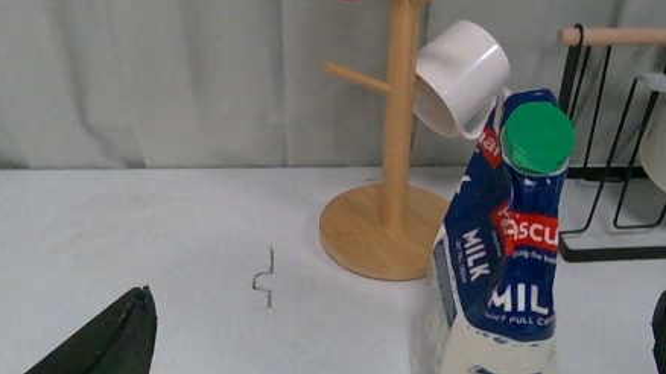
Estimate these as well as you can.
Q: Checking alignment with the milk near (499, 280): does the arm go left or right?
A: right
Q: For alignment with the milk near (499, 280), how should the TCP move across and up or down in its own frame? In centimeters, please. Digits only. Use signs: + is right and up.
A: [6, -11]
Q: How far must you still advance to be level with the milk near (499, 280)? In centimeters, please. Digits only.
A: 13
